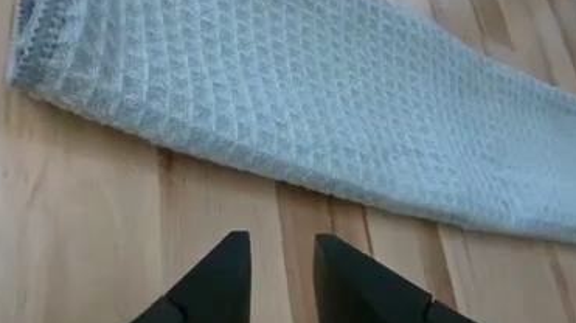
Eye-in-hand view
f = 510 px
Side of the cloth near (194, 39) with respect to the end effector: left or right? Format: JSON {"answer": "left"}
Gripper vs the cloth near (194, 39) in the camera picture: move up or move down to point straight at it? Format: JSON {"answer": "up"}
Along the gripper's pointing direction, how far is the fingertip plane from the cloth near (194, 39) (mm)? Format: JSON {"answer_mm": 78}
